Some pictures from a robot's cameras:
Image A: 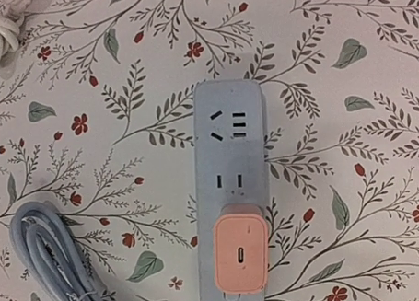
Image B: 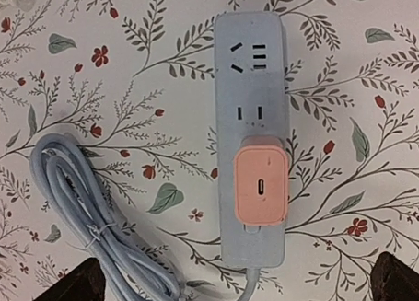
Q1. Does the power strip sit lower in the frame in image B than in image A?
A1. no

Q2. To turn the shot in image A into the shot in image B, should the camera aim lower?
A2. yes

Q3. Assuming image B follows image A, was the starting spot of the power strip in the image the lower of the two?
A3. yes

